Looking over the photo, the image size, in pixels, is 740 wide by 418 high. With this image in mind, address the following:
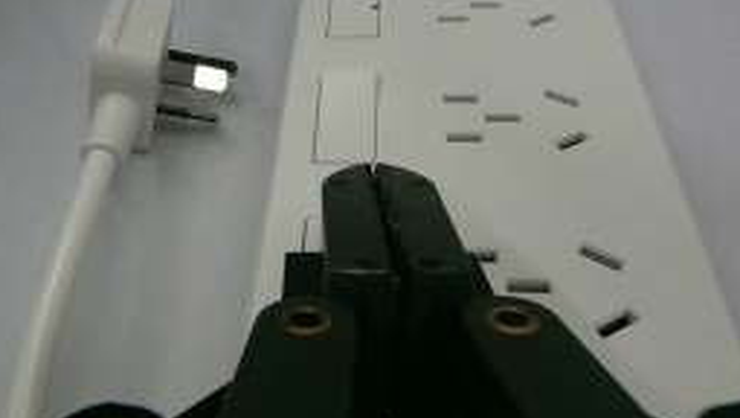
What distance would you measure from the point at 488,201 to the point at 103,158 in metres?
0.087

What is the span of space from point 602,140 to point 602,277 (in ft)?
0.116

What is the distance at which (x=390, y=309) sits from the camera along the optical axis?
72mm

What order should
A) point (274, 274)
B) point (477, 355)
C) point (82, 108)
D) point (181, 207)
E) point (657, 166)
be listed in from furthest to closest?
1. point (82, 108)
2. point (181, 207)
3. point (657, 166)
4. point (274, 274)
5. point (477, 355)

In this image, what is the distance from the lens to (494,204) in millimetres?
131

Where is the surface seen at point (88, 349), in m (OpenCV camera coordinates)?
(-0.063, 0.031, 0.137)

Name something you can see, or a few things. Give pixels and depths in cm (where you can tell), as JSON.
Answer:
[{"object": "power strip", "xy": [515, 91], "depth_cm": 15.1}, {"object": "cable", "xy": [59, 294]}]

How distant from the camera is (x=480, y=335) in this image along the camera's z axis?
64 mm

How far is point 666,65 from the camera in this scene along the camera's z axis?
0.632 ft

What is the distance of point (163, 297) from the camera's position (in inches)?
5.71

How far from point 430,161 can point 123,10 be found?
88mm

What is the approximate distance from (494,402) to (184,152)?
0.134 metres

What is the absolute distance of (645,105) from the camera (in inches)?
5.82

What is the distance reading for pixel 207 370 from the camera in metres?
0.134

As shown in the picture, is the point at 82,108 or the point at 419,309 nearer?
the point at 419,309

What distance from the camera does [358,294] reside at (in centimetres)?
7.3

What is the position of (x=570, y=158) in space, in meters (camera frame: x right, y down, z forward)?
(0.042, -0.011, 0.138)

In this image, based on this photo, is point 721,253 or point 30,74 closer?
point 721,253
